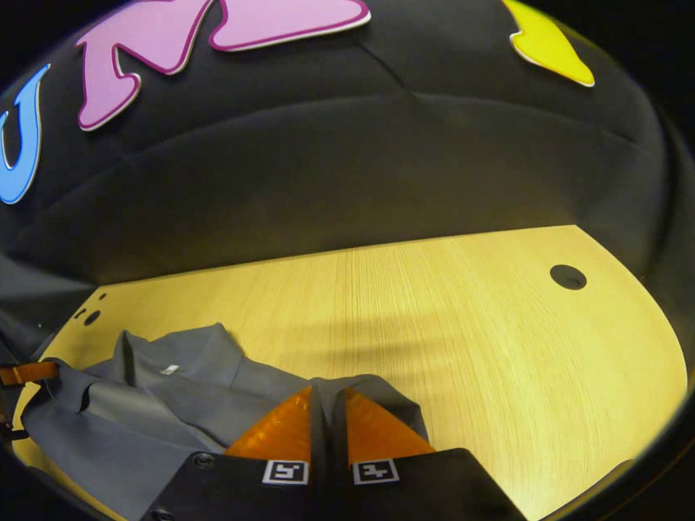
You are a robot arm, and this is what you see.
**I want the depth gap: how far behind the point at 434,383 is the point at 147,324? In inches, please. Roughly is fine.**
about 5 inches

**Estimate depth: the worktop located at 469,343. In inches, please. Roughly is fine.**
about 8 inches

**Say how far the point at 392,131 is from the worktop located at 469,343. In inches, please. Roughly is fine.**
about 10 inches

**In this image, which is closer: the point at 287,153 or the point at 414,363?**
the point at 414,363

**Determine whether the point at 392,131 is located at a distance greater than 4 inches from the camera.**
yes

